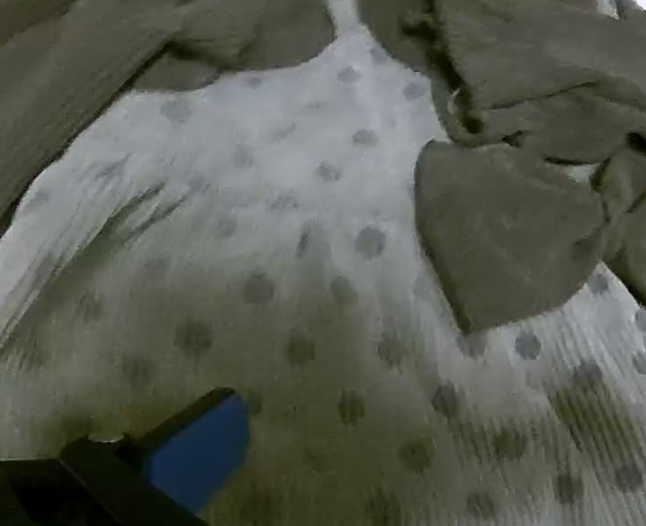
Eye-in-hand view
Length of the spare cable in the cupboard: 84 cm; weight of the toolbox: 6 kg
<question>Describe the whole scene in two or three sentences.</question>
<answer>Pale fabric with grey polka dots fills most of the view, with some creases and darker shading toward the bottom. Folded grey-brown cloth lies at the upper left and along the right side. Part of a black gripper with a blue pad comes in at the lower left.</answer>
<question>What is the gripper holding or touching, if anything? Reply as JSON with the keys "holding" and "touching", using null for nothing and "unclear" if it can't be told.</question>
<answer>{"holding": null, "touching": "unclear"}</answer>
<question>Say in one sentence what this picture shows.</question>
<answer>A black gripper finger with a blue pad is above pale, grey-dotted fabric with grey-brown cloth lying along its upper edges.</answer>
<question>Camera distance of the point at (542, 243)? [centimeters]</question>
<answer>Approximately 22.9 cm.</answer>
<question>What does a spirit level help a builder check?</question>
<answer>It shows whether a surface is truly horizontal or vertical.</answer>
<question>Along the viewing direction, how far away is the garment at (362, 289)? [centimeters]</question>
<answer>Approximately 21.1 cm.</answer>
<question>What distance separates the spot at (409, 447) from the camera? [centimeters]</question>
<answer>Approximately 18.7 cm.</answer>
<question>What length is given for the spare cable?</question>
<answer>The spare cable is 84 cm long.</answer>
